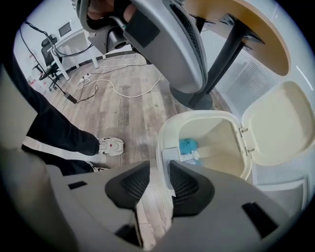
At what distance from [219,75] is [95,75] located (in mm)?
1609

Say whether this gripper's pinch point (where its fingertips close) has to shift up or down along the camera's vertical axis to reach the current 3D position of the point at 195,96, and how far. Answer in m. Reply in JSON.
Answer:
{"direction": "up", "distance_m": 0.305}

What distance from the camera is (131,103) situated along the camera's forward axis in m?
0.625

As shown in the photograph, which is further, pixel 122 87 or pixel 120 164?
pixel 122 87

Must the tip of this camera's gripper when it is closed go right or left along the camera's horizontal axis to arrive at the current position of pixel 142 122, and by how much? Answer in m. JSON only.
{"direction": "left", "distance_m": 0.121}

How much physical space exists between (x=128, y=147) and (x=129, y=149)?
1.8 cm

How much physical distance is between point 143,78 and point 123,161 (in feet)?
2.916

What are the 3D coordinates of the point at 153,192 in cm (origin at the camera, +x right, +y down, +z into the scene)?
(-3.5, 43.6, 38.6)

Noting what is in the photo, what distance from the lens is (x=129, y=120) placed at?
1.840ft

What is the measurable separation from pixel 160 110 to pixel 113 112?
0.405 meters

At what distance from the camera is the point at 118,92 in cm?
67.0

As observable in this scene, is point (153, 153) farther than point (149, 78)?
No

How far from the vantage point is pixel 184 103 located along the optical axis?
68.3 cm

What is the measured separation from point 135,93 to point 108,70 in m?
0.766

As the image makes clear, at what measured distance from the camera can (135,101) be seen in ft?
2.103

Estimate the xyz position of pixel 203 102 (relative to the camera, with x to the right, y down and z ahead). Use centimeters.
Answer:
(50.4, -25.2, 74.1)

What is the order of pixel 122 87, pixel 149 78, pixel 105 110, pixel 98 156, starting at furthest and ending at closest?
pixel 149 78, pixel 122 87, pixel 105 110, pixel 98 156

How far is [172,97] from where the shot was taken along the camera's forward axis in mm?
711

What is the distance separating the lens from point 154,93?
2.318 feet

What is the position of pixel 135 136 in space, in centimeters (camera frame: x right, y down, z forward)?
(-16.2, 8.1, 51.7)

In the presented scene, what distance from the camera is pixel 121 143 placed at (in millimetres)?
450

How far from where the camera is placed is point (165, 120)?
59.7 centimetres

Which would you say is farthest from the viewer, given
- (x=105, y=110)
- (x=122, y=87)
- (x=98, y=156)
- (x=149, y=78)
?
(x=149, y=78)

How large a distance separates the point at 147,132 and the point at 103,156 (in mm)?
356

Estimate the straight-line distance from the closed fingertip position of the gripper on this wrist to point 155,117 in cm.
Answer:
50.0

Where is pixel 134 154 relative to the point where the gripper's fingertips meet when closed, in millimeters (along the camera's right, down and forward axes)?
(-158, 142, 362)

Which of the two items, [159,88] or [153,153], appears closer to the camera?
[153,153]
